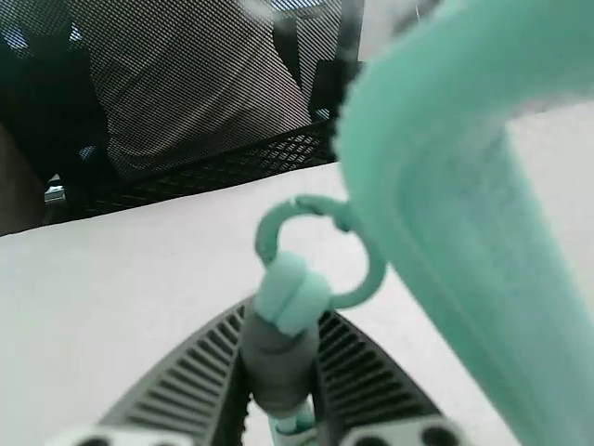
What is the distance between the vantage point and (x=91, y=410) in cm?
19.8

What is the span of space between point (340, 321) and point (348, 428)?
34mm

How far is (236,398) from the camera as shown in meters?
0.095

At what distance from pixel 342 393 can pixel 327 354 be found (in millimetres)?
13

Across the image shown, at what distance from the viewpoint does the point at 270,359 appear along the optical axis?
0.318 ft

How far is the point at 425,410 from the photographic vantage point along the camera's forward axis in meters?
0.085

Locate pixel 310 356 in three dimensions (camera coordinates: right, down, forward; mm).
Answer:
(6, 33, 100)

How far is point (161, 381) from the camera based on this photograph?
0.089 m

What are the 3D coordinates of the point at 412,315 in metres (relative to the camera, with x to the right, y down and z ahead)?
(0.069, 0.053, 0.232)

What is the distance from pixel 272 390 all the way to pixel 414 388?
3.3 cm

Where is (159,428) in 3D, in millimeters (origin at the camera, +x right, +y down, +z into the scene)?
(-24, 39, 79)

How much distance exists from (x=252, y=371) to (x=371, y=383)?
0.027 metres

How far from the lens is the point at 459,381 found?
0.666ft

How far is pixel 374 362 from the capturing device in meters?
0.097

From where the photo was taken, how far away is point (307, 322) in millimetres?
98

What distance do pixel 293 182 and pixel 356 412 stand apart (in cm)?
24.8

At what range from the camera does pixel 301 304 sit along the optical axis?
97 millimetres

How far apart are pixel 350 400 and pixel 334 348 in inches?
0.62
